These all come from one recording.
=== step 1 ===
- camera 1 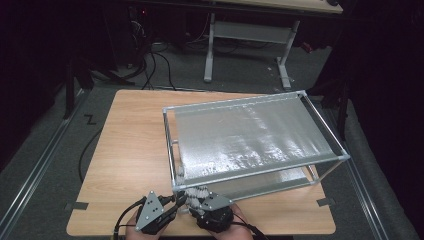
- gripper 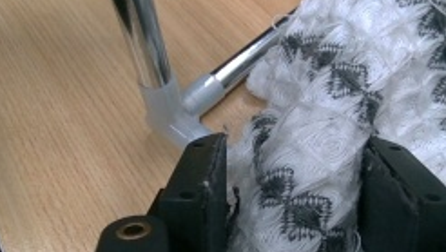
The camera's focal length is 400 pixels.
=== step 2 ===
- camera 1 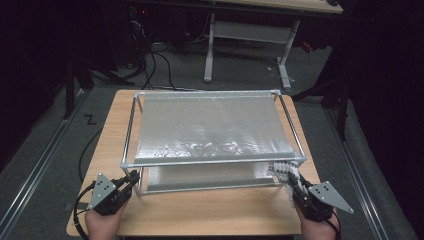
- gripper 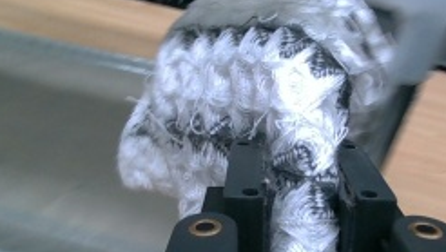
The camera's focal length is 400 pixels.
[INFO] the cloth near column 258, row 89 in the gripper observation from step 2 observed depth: 10.3 centimetres
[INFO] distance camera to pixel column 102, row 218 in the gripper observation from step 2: 26.7 centimetres
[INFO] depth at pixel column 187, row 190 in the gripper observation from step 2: 13.0 centimetres
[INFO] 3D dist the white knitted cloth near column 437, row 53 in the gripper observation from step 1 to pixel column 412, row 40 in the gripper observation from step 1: 0.8 centimetres
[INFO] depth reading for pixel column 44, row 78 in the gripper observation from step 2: 41.5 centimetres
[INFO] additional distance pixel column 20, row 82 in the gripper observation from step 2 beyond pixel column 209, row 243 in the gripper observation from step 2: 34.1 centimetres
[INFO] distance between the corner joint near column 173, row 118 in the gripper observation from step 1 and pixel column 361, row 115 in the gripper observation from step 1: 6.4 centimetres
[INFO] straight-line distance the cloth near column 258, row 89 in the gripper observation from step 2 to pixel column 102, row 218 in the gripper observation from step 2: 20.0 centimetres
